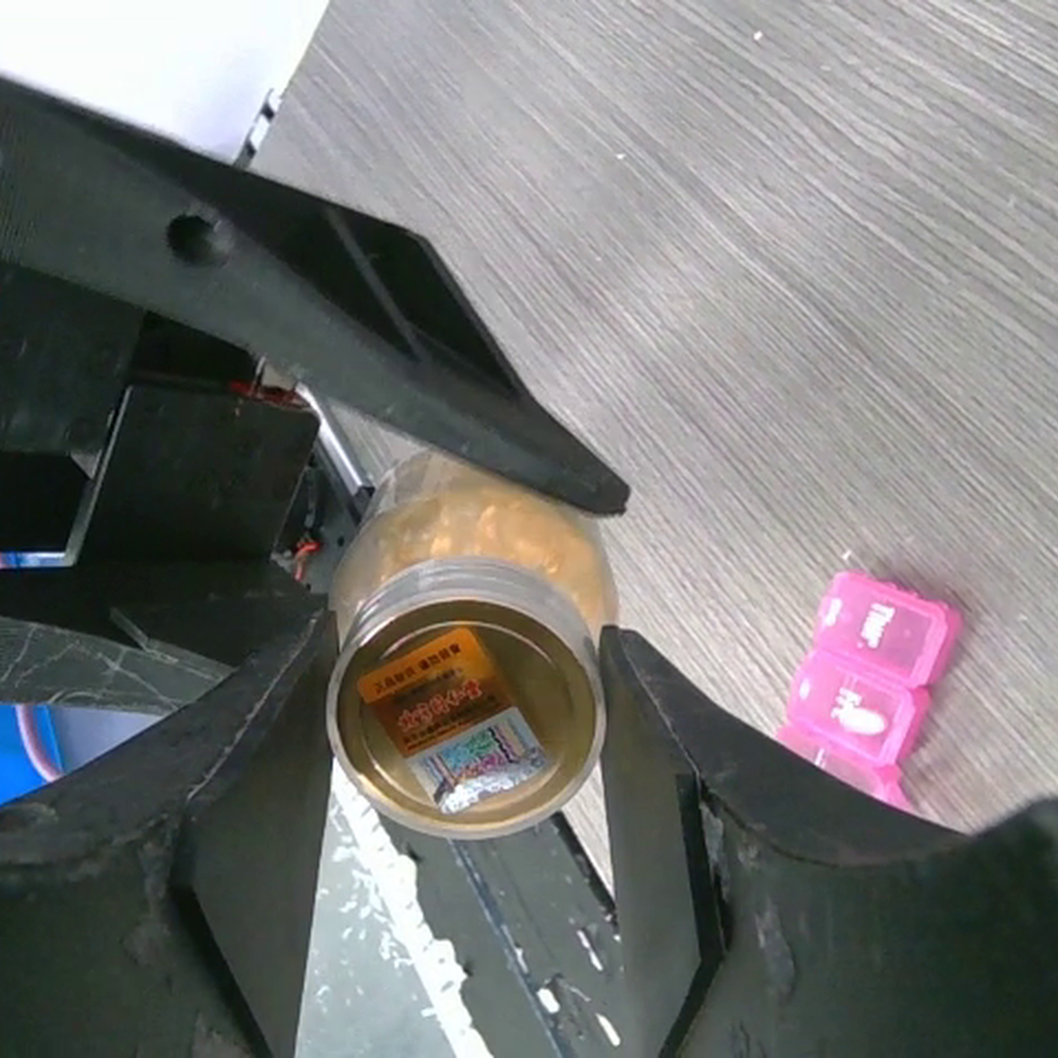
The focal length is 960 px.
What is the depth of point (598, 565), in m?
0.16
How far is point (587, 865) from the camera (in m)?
0.42
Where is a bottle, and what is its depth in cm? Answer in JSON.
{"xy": [474, 583], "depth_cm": 13.3}
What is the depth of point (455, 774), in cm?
13.7
